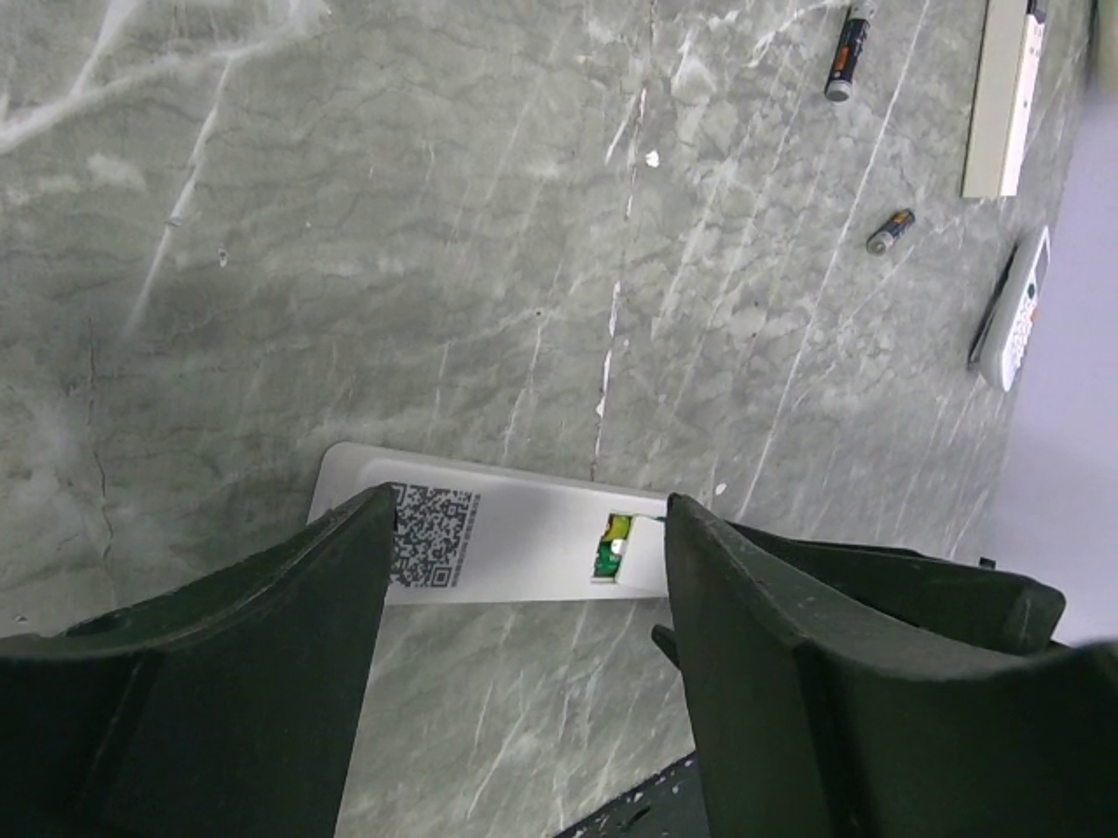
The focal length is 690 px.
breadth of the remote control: 35mm
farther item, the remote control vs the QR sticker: the remote control
